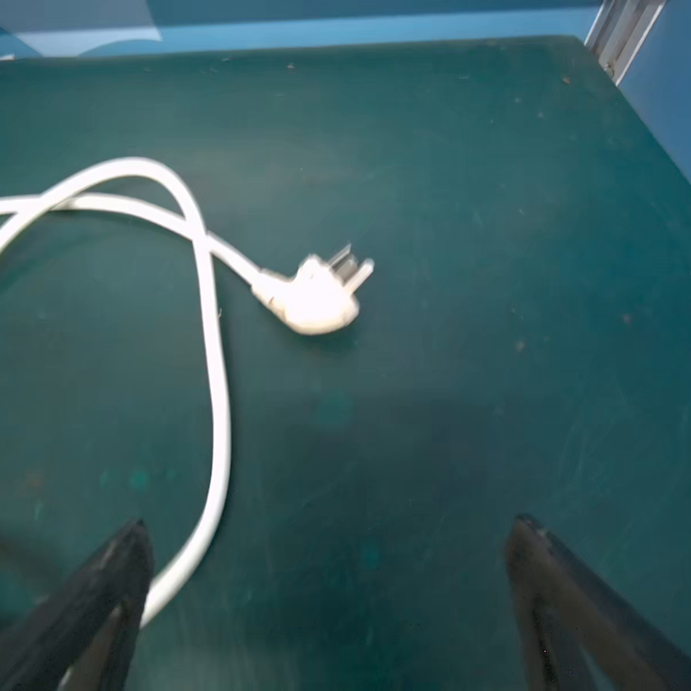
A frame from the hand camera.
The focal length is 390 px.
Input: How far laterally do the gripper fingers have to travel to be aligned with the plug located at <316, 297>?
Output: To line the gripper up with the plug located at <316, 297>, it needs to move 4 mm left.
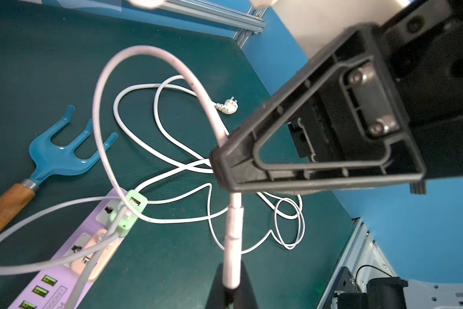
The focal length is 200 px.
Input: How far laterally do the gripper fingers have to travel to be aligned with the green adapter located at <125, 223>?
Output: To line the gripper up with the green adapter located at <125, 223>, it needs to move 114 mm left.
